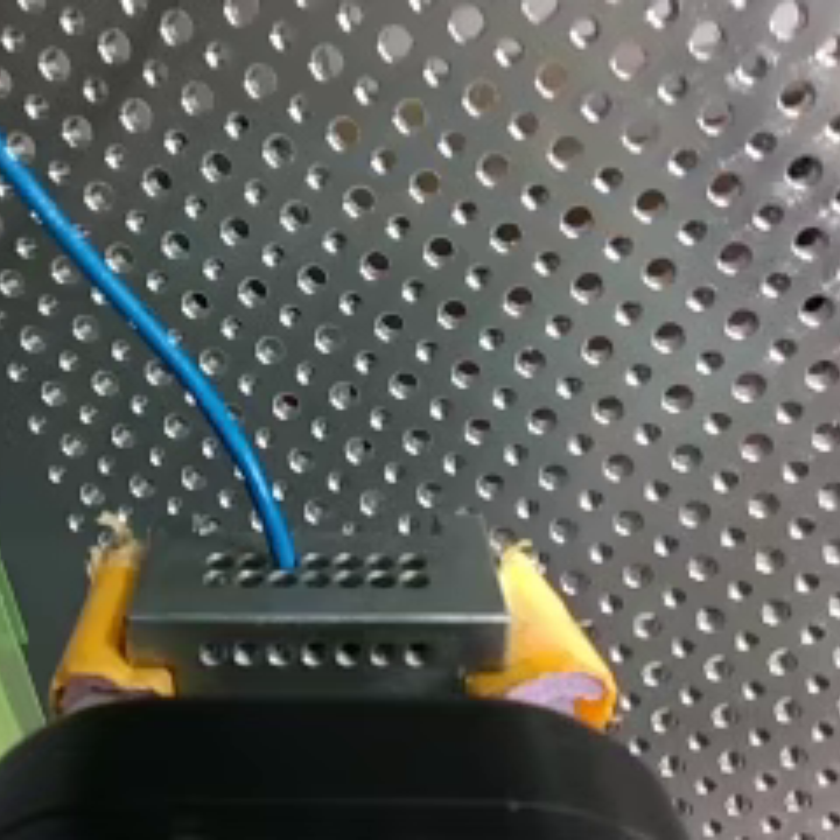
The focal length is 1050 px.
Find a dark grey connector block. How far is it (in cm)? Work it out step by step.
Pixel: (316, 628)
Edge pixels: (131, 607), (505, 607)
Apparent size = 505 - 131 = 374 px
True size ~ 3.9 cm
Depth = focal length * true size / apparent size = 1050 * 3.9 / 374 = 10.9 cm
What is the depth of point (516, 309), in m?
0.323
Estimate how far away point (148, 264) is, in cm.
33.8
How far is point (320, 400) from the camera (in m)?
0.347
